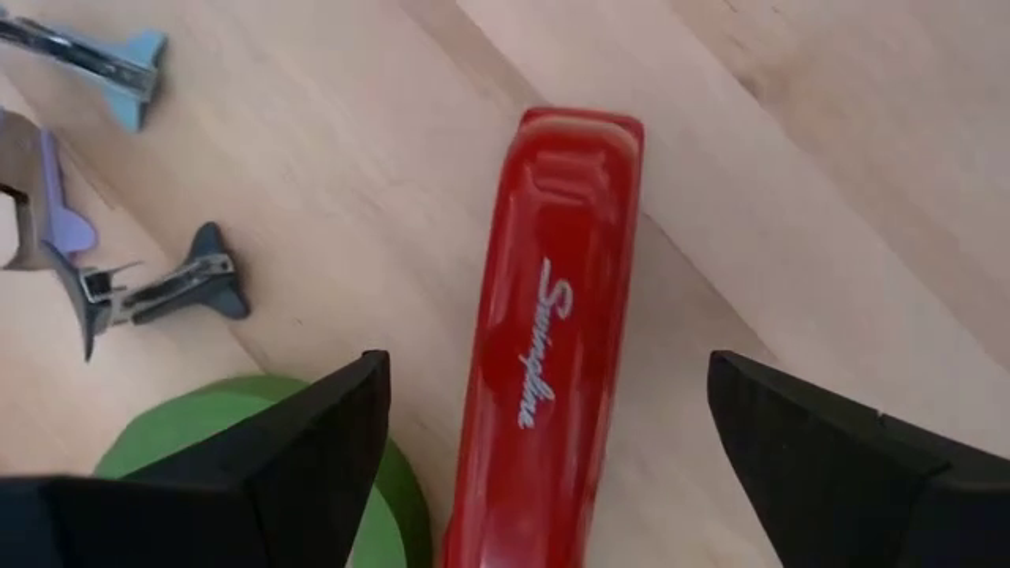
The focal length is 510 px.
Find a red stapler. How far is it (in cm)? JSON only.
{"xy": [565, 210], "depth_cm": 10.7}
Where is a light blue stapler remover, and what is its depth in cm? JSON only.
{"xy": [117, 65], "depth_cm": 17.6}
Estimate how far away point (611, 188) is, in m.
0.107
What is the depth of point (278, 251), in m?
0.182
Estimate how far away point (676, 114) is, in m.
0.158
